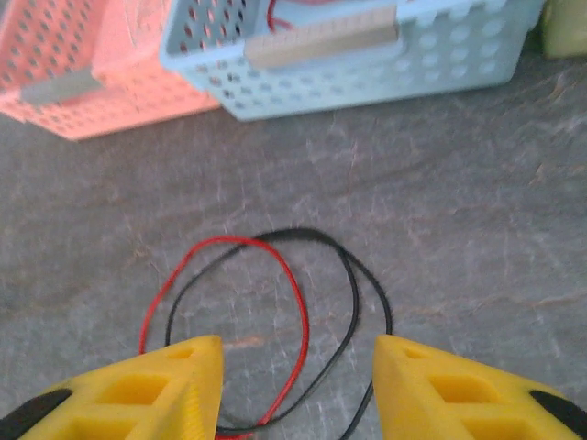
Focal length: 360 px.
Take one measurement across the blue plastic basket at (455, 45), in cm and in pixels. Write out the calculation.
Real size ≈ 20.3 cm
Edge pixels: (160, 60), (517, 60)
Size in the image = 517 - 160 = 357 px
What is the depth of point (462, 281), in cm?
19.4
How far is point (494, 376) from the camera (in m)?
0.068
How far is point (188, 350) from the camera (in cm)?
8.0
